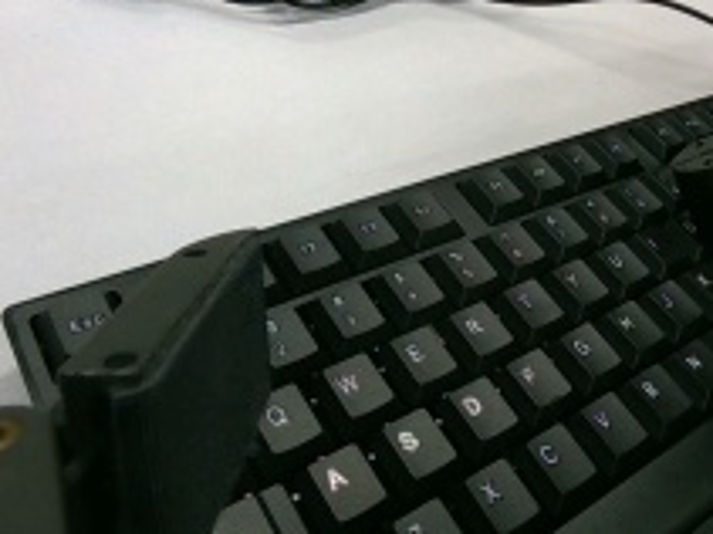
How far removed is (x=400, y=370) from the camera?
7.00 inches

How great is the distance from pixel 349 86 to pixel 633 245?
0.13 metres

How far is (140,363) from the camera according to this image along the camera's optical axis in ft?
0.24

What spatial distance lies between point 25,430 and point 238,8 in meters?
0.27

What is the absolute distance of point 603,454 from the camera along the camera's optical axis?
0.17 m

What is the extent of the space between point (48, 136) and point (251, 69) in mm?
78

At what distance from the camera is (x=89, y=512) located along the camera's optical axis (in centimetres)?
7.1

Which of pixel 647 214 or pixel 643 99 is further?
pixel 643 99

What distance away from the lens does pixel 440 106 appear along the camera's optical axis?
289 millimetres

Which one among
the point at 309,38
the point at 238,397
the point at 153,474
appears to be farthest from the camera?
the point at 309,38

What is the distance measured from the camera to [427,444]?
16.5 centimetres

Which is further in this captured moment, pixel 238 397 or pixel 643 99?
pixel 643 99

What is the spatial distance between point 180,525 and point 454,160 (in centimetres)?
20.7

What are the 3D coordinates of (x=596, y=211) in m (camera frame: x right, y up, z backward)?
(0.077, 0.018, -0.226)

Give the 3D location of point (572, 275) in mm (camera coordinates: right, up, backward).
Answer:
(62, -2, -206)

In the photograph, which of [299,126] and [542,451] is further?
[299,126]

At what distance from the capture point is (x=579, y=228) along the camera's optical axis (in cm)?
22.0

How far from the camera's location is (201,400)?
82 millimetres

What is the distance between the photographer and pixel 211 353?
0.08 m

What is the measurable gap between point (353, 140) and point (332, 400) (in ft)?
0.40

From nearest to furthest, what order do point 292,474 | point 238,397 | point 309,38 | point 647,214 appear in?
1. point 238,397
2. point 292,474
3. point 647,214
4. point 309,38

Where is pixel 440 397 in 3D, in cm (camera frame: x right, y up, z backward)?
(2.1, -3.1, -17.9)

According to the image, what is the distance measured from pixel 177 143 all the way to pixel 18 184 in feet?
0.16
